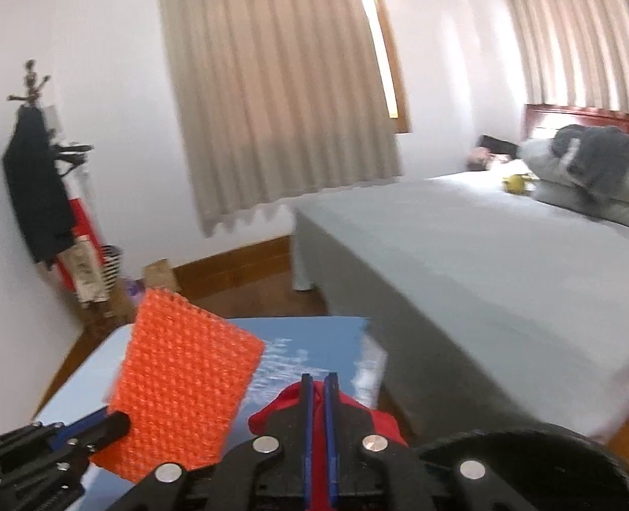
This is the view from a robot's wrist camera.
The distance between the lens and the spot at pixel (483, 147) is 2.47 meters.
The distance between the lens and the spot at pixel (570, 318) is 0.43 meters.
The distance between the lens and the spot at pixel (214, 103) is 1.88 meters.
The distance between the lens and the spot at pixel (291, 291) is 1.88 meters.
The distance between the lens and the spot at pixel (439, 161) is 2.55 meters.
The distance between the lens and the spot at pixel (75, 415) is 0.38 meters.
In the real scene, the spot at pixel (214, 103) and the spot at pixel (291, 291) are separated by 1.37 meters, point to point.
